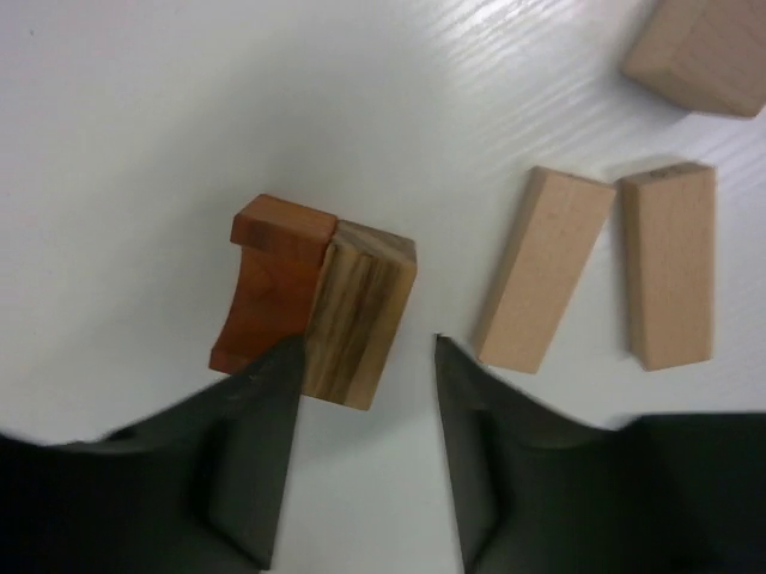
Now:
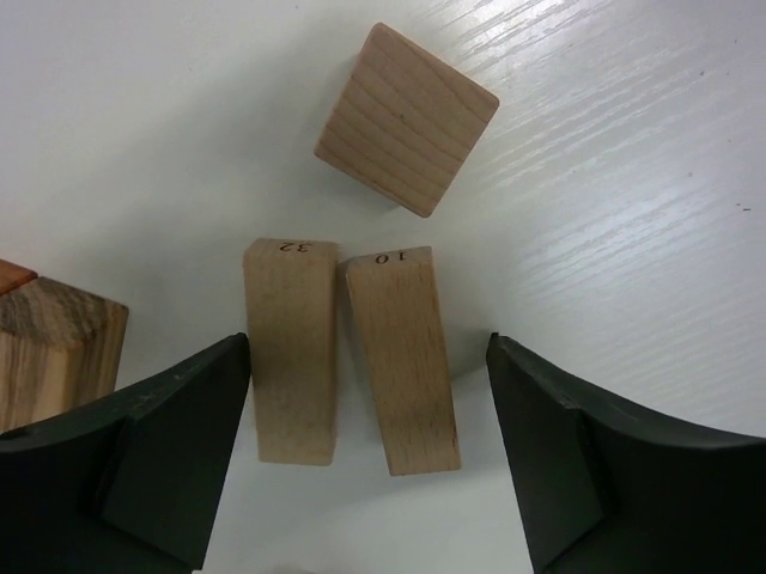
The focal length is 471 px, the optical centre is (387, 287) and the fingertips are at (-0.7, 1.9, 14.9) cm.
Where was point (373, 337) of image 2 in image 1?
[653, 241]
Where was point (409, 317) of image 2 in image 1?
[689, 220]
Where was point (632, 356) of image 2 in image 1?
out of view
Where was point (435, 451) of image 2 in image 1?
[691, 344]
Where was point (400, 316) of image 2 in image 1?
[681, 220]
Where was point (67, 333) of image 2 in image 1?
[402, 257]
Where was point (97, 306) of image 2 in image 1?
[398, 240]
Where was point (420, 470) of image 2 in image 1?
[674, 363]
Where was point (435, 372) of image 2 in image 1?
[704, 269]
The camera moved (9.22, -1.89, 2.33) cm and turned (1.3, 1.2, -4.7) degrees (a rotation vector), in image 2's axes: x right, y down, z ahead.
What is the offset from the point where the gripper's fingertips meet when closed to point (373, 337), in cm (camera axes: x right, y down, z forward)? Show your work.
Same point in image 1: (653, 241)
Lens distortion: small
With the camera's turn undone = (653, 241) rotated by (-1.3, -1.2, 4.7) degrees = (642, 273)
Parallax in x = 642 - 373 = 269 px
Pixels from centre = 642 - 387 = 255 px
Depth = (focal length · move right - pixels from centre · move ahead) / parallax = (471 · 9.22 - 255 · 2.33) / 269 = (4342.62 - 594.15) / 269 = 3748.47 / 269 = 13.9 cm
Right of the camera = (x - centre x) · depth / focal length = (373 - 387) · 13.9 / 471 = -0.4 cm
Down from the camera = (y - centre y) · depth / focal length = (337 - 287) · 13.9 / 471 = 1.5 cm
Offset = (right, down, depth) - fingertips = (-0.4, 1.5, 13.9) - (-0.7, 1.9, 14.9) = (0.3, -0.4, -1.0) cm
Between the fingers? maybe
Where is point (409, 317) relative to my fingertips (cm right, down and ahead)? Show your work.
Same point in image 1: (689, 220)
Lens distortion: small
With the camera's turn undone = (689, 220) rotated by (-1.3, -1.2, 4.7) degrees = (679, 256)
Parallax in x = 679 - 409 = 270 px
Pixels from centre = 679 - 387 = 292 px
Depth = (focal length · move right - pixels from centre · move ahead) / parallax = (471 · 9.22 - 292 · 2.33) / 270 = (4342.62 - 680.36) / 270 = 3662.26 / 270 = 13.6 cm
Right of the camera = (x - centre x) · depth / focal length = (409 - 387) · 13.6 / 471 = 0.6 cm
Down from the camera = (y - centre y) · depth / focal length = (317 - 287) · 13.6 / 471 = 0.9 cm
Offset = (right, down, depth) - fingertips = (0.6, 0.9, 13.6) - (-0.7, 1.9, 14.9) = (1.3, -1.0, -1.3) cm
Between the fingers? maybe
